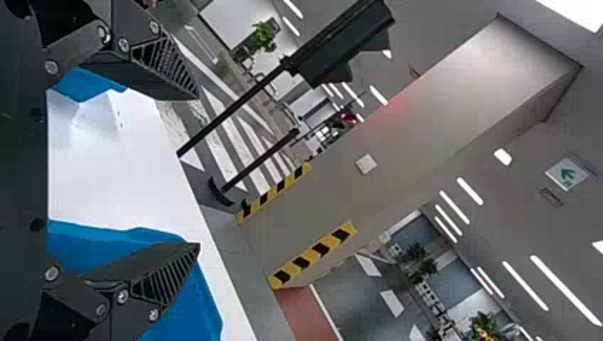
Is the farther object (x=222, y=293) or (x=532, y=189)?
(x=532, y=189)

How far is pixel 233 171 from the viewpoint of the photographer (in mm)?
3549

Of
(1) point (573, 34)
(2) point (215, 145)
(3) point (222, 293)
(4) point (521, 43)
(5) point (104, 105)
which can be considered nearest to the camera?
(3) point (222, 293)

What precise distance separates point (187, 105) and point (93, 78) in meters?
3.411

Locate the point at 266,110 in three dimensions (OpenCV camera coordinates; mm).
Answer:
(-1100, -1640, 8577)

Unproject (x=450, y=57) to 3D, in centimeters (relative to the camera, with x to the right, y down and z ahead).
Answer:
(115.1, -89.5, 245.9)

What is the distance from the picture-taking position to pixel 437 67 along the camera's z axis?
247.4cm

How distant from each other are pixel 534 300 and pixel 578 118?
7.278 m

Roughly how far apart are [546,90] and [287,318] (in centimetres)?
252.7

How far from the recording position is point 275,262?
2.448 metres

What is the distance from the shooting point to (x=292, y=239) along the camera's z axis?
2.454m

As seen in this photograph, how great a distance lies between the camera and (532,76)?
2160 mm

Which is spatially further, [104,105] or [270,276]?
[270,276]

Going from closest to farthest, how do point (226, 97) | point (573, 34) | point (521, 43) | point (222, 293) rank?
point (222, 293) → point (573, 34) → point (521, 43) → point (226, 97)

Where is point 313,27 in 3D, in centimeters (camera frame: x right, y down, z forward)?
(18.6, -363.8, 790.5)

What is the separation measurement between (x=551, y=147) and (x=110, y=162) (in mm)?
3616

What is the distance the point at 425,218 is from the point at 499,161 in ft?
26.819

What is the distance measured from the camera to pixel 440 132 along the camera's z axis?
228.7 centimetres

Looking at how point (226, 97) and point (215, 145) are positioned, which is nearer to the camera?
point (215, 145)

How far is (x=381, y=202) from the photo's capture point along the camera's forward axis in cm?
228.5

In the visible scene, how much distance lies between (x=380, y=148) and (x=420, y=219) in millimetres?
10343

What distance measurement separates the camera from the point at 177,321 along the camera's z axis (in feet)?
1.097

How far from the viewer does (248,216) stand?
2684 mm
